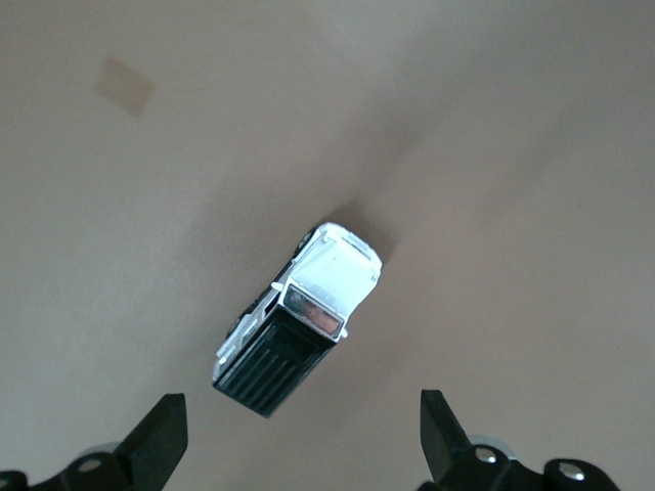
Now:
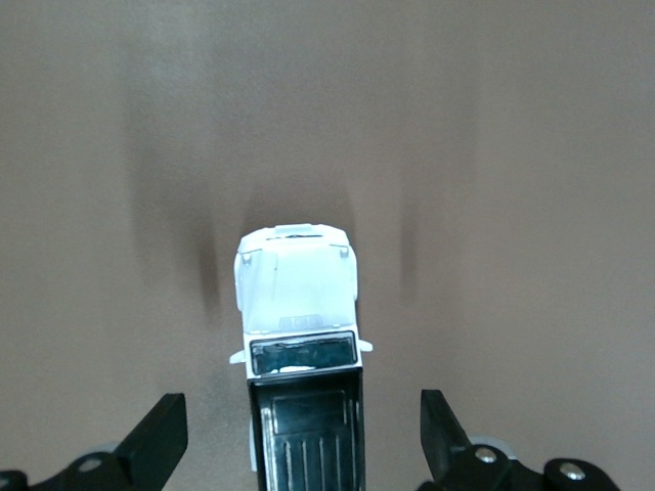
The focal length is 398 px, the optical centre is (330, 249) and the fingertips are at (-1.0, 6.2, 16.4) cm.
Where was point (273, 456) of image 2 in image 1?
[255, 350]
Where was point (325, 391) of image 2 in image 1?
[309, 340]
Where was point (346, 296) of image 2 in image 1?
[356, 300]
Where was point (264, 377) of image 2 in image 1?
[285, 309]
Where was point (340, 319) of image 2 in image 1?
[343, 309]
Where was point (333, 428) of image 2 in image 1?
[297, 360]
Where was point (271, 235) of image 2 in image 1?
[345, 237]
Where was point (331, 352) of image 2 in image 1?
[325, 322]
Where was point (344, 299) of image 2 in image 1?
[353, 301]
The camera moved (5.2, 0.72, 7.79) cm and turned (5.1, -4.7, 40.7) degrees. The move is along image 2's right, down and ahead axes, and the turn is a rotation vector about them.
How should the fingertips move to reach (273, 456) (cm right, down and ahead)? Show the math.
Match in image 1: (255, 350)
Lens distortion: small
Without the rotation = (255, 350) rotated by (-5.1, 4.7, -40.7) degrees = (382, 400)
Shift in x = 382 - 273 = 109 px
Pixels from centre = 382 - 330 = 52 px
Depth = (focal length * move right - pixels from centre * move ahead) / shift = (398 * 5.2 - 52 * 7.79) / 109 = (2069.6 - 405.08) / 109 = 1664.52 / 109 = 15.3 cm
Right of the camera = (x - centre x) * depth / focal length = (273 - 330) * 15.3 / 398 = -2.2 cm
Down from the camera = (y - centre y) * depth / focal length = (456 - 249) * 15.3 / 398 = 8.0 cm
From the fingertips = (right, down, depth) - fingertips = (-2.2, 8.0, 15.3) - (-1.0, 6.2, 16.4) = (-1.2, 1.8, -1.1) cm
If I closed now, would that point be between the fingertips? maybe
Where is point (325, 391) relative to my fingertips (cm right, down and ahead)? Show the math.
Match in image 1: (309, 340)
Lens distortion: small
Without the rotation = (309, 340) rotated by (-5.1, 4.7, -40.7) degrees = (418, 356)
Shift in x = 418 - 325 = 93 px
Pixels from centre = 418 - 330 = 88 px
Depth = (focal length * move right - pixels from centre * move ahead) / shift = (398 * 5.2 - 88 * 7.79) / 93 = (2069.6 - 685.52) / 93 = 1384.08 / 93 = 14.9 cm
Right of the camera = (x - centre x) * depth / focal length = (325 - 330) * 14.9 / 398 = -0.2 cm
Down from the camera = (y - centre y) * depth / focal length = (391 - 249) * 14.9 / 398 = 5.3 cm
From the fingertips = (right, down, depth) - fingertips = (-0.2, 5.3, 14.9) - (-1.0, 6.2, 16.4) = (0.8, -0.9, -1.5) cm
If I closed now, would that point be between the fingertips? maybe
